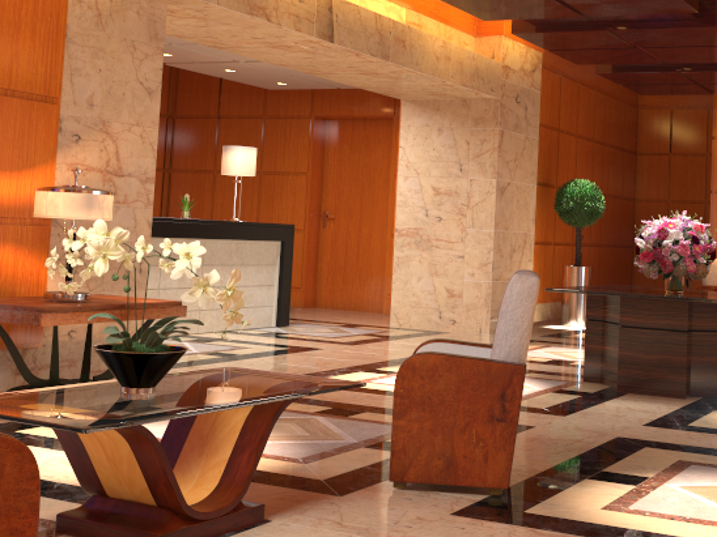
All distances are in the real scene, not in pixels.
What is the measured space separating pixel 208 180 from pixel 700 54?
7.56 metres

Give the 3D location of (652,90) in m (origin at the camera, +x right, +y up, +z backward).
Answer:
(4.12, 2.48, -15.88)

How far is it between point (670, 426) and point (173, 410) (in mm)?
4153

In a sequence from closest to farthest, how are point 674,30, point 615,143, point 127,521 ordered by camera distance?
point 127,521 < point 674,30 < point 615,143

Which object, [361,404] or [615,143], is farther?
[615,143]

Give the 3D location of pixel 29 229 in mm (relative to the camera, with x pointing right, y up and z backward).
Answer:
(-2096, 261, -7603)

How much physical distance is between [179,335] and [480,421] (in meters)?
7.04

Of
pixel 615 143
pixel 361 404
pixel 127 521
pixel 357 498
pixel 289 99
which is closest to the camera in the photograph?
pixel 127 521

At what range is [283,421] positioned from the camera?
684 cm

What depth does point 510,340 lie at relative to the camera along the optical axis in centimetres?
512

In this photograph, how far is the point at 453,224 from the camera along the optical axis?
44.9ft

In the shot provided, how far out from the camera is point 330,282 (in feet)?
54.0

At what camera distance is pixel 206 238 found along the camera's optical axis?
38.7 feet

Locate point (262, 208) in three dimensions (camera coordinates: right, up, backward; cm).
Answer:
(-136, 86, -1659)

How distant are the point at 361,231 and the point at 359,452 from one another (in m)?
10.3

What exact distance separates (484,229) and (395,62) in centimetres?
306

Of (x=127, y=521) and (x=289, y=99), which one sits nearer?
(x=127, y=521)

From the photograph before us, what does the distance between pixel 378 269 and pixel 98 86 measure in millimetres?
8357

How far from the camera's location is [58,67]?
770cm

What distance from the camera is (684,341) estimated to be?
8471 mm

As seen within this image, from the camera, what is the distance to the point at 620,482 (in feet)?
17.9

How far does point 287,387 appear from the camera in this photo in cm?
461

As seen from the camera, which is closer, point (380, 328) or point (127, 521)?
point (127, 521)
